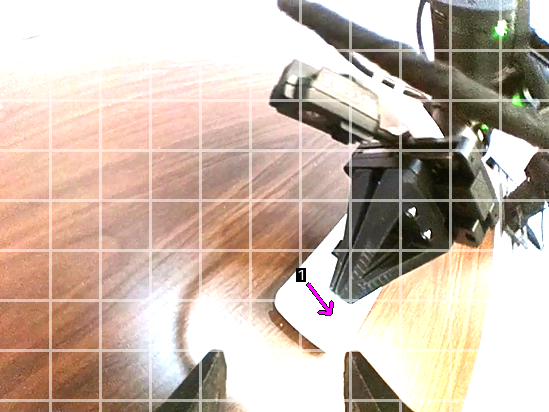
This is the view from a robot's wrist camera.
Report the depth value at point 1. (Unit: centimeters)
I'd say 16.2 centimeters.
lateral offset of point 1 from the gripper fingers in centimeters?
Close to 2.7 centimeters right.
